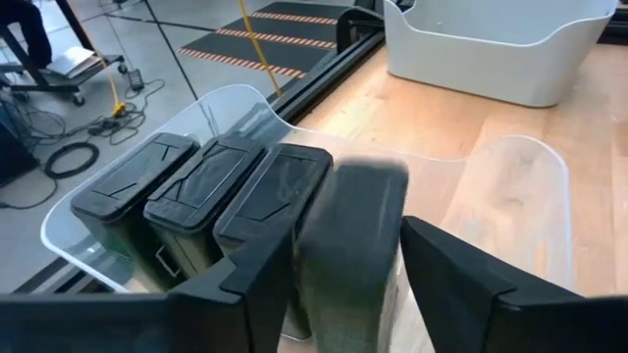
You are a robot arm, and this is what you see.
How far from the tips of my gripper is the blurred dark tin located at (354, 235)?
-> 11 millimetres
